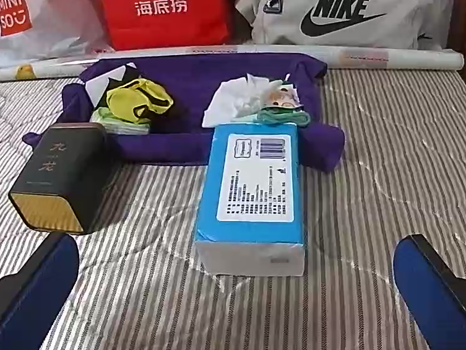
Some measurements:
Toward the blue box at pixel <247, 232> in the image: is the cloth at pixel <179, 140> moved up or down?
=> down
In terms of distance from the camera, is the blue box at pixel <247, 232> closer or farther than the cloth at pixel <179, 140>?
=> closer
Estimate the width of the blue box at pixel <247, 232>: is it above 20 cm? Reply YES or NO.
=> NO
